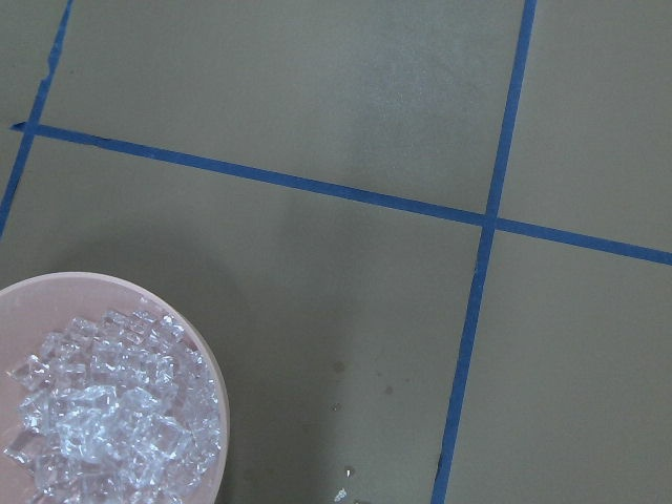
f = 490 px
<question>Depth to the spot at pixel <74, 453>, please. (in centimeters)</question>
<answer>approximately 34.8 centimeters</answer>
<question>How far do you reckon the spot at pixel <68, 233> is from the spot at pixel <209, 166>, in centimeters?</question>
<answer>approximately 13.1 centimeters</answer>
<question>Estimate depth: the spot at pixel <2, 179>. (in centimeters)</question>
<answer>approximately 42.0 centimeters</answer>
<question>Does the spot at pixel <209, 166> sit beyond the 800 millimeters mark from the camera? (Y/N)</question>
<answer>N</answer>
